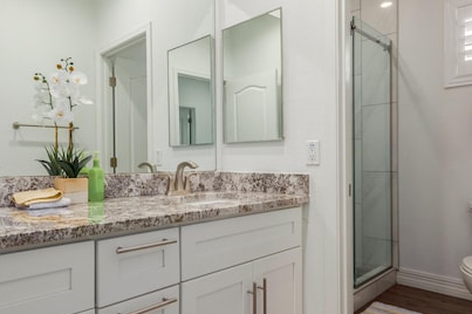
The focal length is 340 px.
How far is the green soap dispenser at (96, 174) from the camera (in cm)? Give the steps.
Opposite edges: (95, 152), (97, 202)
Actual size ≈ 22.2 cm
Size in pixels = √((97 − 95)² + (202 − 152)²) = 50 px
Depth = focal length × actual size / size in pixels = 340 × 22.2 / 50 = 151.0 cm
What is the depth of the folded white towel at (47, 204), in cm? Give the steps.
Opposite edges: (18, 208), (70, 201)
Actual size ≈ 18.9 cm
Size in pixels = √((70 − 18)² + (208 − 201)²) = 52 px
Depth = focal length × actual size / size in pixels = 340 × 18.9 / 52 = 123.6 cm
